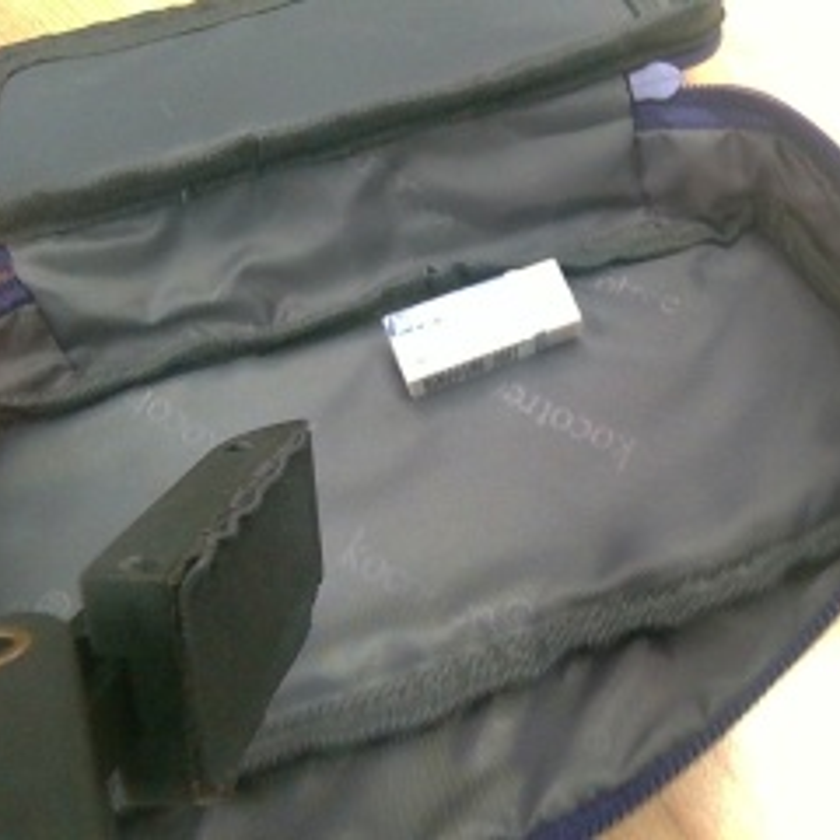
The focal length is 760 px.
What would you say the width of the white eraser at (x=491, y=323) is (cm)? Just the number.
1.9
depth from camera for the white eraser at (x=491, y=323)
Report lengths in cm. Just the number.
17.3
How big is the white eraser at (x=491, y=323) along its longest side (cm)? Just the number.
4.2
